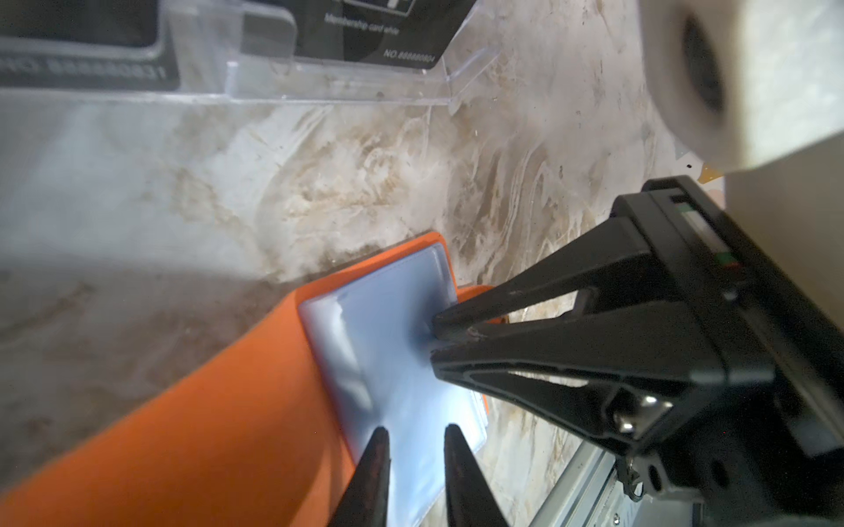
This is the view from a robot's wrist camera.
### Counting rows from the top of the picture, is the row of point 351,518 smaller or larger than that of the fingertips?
The row number is larger for point 351,518.

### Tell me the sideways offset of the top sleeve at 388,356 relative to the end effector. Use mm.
About 10 millimetres to the left, I think.

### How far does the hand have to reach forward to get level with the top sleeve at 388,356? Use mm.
29 millimetres forward.

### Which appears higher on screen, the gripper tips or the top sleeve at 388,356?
In the image, the top sleeve at 388,356 appears higher than the gripper tips.

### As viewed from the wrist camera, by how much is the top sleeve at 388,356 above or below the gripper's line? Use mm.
10 millimetres up relative to the gripper axis.

